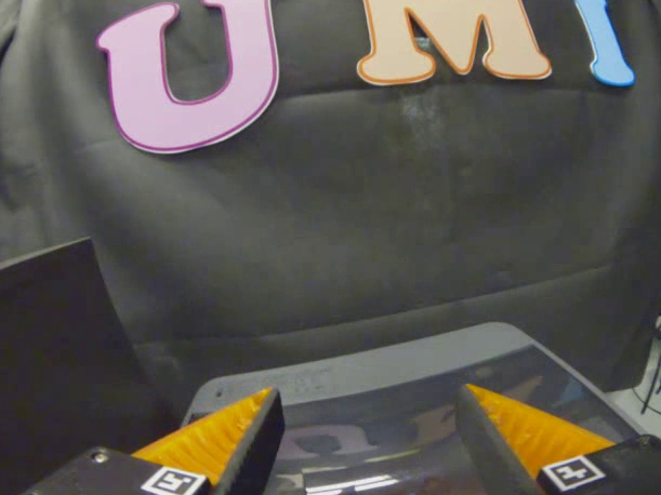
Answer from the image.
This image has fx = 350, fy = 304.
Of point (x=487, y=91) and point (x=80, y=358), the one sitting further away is point (x=487, y=91).
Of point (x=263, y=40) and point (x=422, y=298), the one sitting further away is point (x=422, y=298).
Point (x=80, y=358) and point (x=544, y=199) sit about 60.9 cm from each other.
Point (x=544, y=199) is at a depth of 47.5 cm.
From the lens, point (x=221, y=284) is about 48.9 cm away.
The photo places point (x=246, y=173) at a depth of 45.2 cm.
